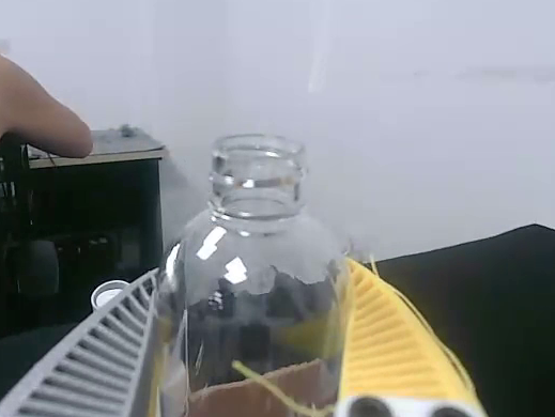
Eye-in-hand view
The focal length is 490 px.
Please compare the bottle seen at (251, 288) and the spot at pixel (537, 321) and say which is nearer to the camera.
The bottle seen at (251, 288), it seems.
